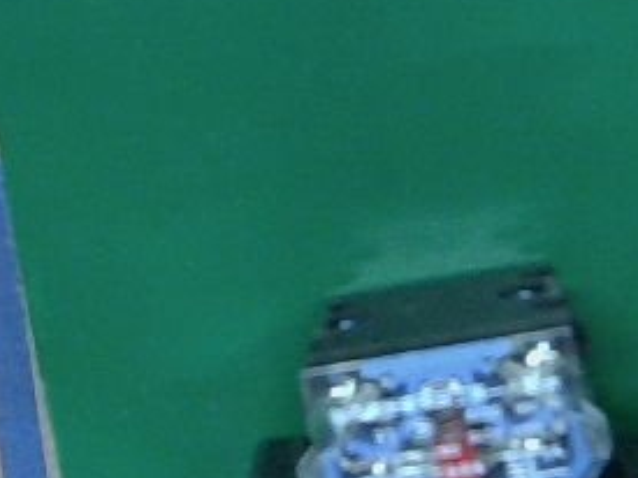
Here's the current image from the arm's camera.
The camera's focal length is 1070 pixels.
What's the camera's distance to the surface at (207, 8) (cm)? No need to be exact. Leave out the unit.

15

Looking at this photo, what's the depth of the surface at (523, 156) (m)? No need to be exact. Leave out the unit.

0.15

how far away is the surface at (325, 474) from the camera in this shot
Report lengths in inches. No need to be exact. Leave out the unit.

6

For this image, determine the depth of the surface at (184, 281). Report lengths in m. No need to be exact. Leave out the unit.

0.16

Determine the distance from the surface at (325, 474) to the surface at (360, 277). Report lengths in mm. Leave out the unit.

28

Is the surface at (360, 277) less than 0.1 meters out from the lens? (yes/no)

No

